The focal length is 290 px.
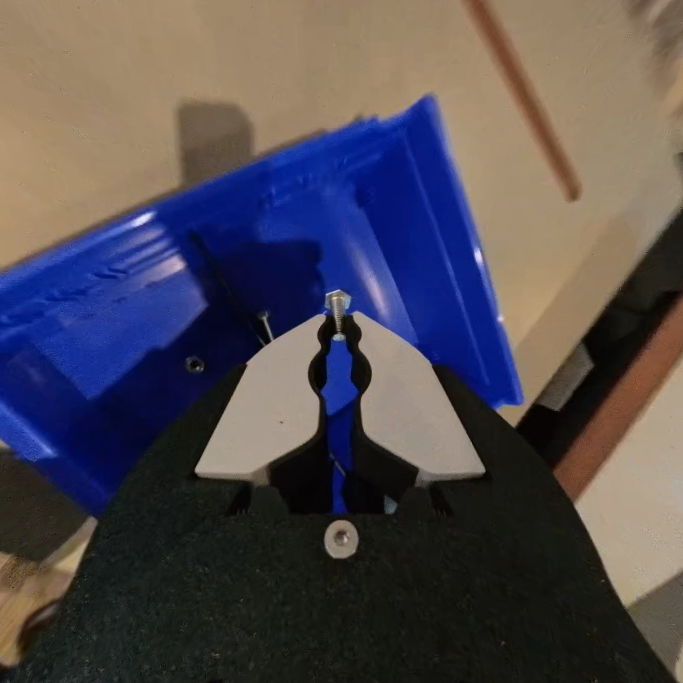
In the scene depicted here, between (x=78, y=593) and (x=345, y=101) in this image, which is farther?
(x=345, y=101)

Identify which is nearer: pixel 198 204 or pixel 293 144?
pixel 198 204

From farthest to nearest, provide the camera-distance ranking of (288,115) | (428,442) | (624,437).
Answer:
(624,437) → (288,115) → (428,442)

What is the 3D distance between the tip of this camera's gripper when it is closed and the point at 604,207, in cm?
41.4

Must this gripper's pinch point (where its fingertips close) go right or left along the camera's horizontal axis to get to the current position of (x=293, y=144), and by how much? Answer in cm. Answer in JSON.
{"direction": "left", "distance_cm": 3.8}

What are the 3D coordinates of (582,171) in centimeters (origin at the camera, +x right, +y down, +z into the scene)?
(27.7, -19.5, 32.9)

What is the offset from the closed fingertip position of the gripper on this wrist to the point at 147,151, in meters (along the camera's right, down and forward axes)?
(-0.133, -0.120, 0.054)

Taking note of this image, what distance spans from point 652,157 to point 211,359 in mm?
572

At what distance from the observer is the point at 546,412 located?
15.63 inches

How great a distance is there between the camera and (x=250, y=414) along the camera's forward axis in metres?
0.076

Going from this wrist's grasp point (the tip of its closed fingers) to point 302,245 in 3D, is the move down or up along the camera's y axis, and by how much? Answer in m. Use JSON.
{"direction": "up", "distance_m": 0.070}

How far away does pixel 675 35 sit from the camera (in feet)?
1.188

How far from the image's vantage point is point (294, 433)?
0.233ft

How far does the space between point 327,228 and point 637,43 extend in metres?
0.420

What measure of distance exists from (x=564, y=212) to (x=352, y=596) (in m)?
0.430

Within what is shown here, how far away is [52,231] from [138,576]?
241 millimetres

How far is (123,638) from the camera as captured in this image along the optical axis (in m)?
0.038

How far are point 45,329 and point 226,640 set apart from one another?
0.752 feet

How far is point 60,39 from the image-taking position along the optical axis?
0.172 meters

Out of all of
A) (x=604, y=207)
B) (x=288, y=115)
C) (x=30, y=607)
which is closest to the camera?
(x=288, y=115)

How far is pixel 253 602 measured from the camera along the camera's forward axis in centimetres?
4.2

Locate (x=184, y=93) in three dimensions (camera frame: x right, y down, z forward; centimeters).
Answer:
(-10.8, -17.1, 19.7)

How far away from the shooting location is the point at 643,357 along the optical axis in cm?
32.3

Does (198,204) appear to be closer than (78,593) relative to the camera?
No

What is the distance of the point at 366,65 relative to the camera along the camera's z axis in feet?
0.760

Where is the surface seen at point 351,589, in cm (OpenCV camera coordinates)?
(0.2, 3.7, 4.3)
